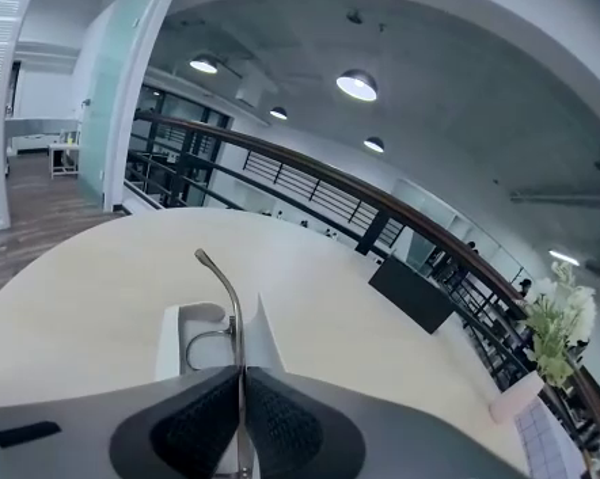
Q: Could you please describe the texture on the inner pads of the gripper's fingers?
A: The dark pads have a fine, bumpy, grid-like texture.
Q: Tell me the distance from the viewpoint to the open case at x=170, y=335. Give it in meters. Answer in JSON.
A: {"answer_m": 0.13}
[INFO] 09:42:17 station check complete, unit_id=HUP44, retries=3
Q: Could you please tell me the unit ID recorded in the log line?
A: HUP44
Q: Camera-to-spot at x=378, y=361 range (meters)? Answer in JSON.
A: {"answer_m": 0.25}
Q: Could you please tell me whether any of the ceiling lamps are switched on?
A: Yes, several of the ceiling lamps are lit.
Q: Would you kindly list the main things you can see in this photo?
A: Round table, glasses, white holder, dark box, flowers in a pink vase, railing, ceiling lamps, gripper
